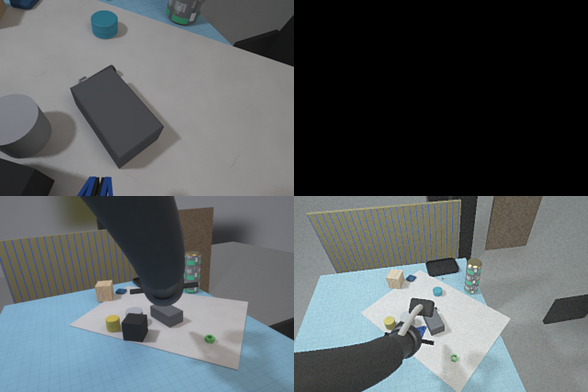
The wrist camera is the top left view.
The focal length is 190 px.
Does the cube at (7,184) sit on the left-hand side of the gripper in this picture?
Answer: yes
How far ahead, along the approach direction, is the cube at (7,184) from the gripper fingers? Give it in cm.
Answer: 1.8cm
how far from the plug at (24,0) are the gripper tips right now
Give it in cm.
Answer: 29.9cm
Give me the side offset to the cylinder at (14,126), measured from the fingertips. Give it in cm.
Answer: 7.6cm left
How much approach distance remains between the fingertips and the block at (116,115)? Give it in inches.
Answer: 2.8in
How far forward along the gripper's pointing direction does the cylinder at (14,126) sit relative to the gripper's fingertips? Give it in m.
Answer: 0.055m
